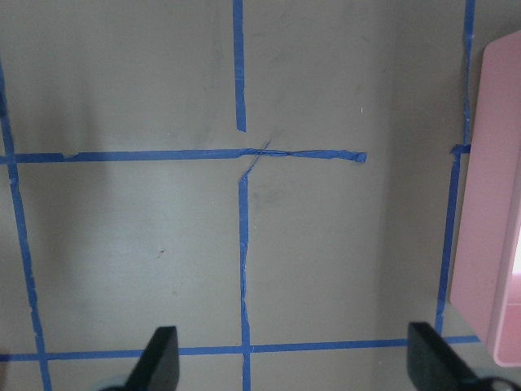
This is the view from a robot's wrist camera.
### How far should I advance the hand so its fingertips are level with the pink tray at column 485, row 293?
0.21 metres

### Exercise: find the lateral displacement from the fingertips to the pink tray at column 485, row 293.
0.21 metres to the right

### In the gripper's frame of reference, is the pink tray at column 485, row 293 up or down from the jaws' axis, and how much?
0.07 metres down

